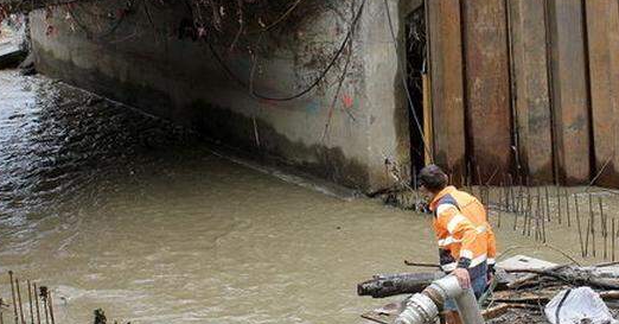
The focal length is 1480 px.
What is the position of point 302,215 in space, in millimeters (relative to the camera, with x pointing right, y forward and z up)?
(-74, 17647, -634)

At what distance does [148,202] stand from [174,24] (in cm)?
355

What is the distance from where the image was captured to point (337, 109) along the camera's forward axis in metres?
18.4

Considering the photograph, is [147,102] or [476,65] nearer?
[476,65]

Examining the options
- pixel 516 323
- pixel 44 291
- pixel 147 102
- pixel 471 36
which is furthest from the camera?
pixel 147 102

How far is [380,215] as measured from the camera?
57.4 feet

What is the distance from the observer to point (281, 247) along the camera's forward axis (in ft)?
54.0

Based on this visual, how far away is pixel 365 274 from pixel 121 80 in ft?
32.9

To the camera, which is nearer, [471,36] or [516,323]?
[516,323]

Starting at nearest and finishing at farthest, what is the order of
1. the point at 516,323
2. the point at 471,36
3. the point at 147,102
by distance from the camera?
the point at 516,323
the point at 471,36
the point at 147,102

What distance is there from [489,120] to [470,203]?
6.70 m

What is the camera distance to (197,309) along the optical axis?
581 inches

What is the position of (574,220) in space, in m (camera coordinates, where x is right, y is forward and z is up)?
(2.99, 16.53, -0.66)

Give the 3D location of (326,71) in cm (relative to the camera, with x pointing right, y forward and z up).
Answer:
(22, 1838, 111)

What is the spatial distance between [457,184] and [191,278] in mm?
3864

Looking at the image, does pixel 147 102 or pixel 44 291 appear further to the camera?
pixel 147 102

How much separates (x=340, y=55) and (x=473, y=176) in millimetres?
2188

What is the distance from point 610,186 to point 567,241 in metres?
2.05

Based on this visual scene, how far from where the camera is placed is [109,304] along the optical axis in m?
15.1

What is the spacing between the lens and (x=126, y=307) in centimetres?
1496

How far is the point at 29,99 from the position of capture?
25.5 meters

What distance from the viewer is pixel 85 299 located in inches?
602

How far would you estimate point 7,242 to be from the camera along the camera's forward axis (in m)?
17.3
